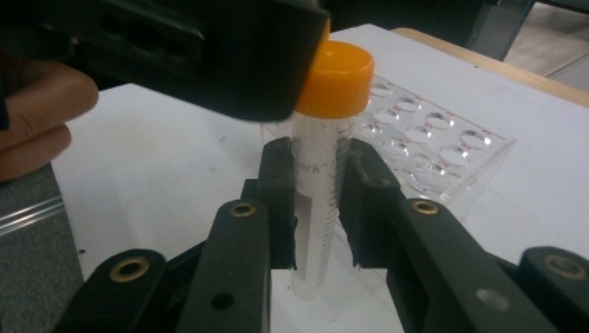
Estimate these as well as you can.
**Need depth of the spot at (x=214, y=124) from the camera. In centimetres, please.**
29.9 cm.

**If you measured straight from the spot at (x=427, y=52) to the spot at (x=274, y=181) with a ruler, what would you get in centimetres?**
45.3 cm.

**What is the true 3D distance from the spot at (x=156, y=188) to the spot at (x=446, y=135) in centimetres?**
21.0 cm.

